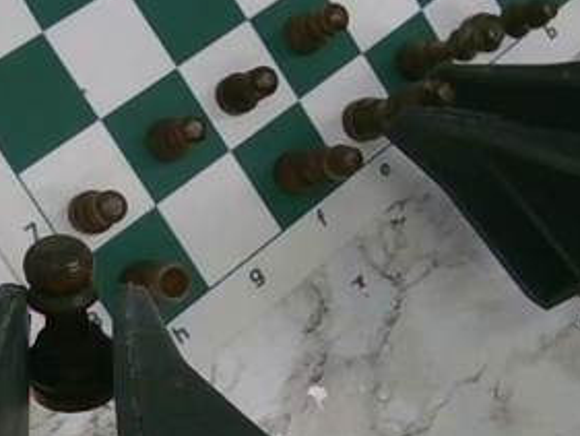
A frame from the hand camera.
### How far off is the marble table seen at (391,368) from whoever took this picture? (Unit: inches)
14.5 inches, roughly.

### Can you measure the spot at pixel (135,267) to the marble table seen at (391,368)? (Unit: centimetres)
Straight line: 11.6 centimetres.

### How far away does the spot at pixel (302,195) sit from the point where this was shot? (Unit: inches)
13.9 inches.

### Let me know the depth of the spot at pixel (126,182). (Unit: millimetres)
About 317 millimetres from the camera.

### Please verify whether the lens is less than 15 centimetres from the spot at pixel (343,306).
no

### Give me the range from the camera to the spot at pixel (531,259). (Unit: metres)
The spot at pixel (531,259) sits about 0.320 metres away.

